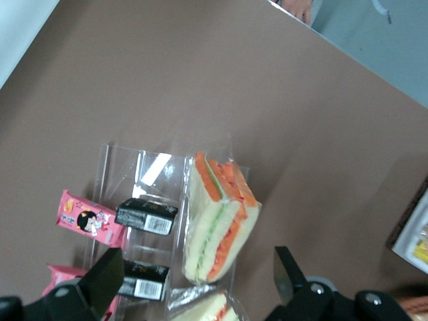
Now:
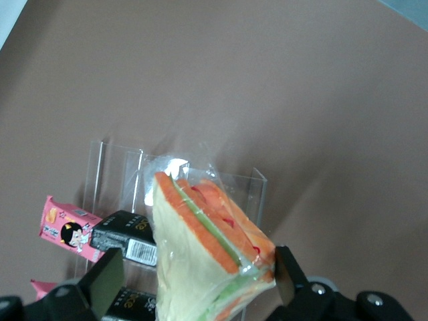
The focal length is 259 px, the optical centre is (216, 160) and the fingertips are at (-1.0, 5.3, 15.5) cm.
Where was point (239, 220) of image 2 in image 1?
[238, 183]
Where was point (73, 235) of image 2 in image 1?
[88, 222]
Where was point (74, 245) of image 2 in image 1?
[89, 230]
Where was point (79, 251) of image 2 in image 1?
[94, 235]
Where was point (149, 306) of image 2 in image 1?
[159, 271]
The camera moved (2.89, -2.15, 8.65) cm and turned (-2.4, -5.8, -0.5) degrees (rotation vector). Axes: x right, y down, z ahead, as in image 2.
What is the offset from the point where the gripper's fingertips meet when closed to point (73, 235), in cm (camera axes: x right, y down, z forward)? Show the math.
Match in image 1: (88, 222)
Lens distortion: small
Corrected for the turn = (88, 222) rotated by (2.4, 5.8, 0.5) degrees = (120, 207)
Disparity in x = 120 - 73 = 47 px
Pixels from centre = 120 - 216 = -96 px
Depth = (focal length * move right - pixels from centre * move ahead) / disparity = (259 * 2.89 - (-96) * 8.65) / 47 = (748.51 - (-830.4)) / 47 = 1578.91 / 47 = 33.6 cm
Right of the camera: about -18.8 cm
Down from the camera: about 9.8 cm
Offset = (right, down, depth) - fingertips = (-18.8, 9.8, 33.6) - (-1.0, 5.3, 15.5) = (-17.8, 4.5, 18.1) cm
Between the fingers? no
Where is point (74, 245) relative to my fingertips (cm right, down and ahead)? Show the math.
Match in image 1: (89, 230)
Lens distortion: small
Corrected for the turn = (89, 230) rotated by (2.4, 5.8, 0.5) degrees = (121, 215)
Disparity in x = 121 - 74 = 47 px
Pixels from centre = 121 - 216 = -95 px
Depth = (focal length * move right - pixels from centre * move ahead) / disparity = (259 * 2.89 - (-95) * 8.65) / 47 = (748.51 - (-821.75)) / 47 = 1570.26 / 47 = 33.4 cm
Right of the camera: about -18.6 cm
Down from the camera: about 11.0 cm
Offset = (right, down, depth) - fingertips = (-18.6, 11.0, 33.4) - (-1.0, 5.3, 15.5) = (-17.6, 5.7, 17.9) cm
Between the fingers? no
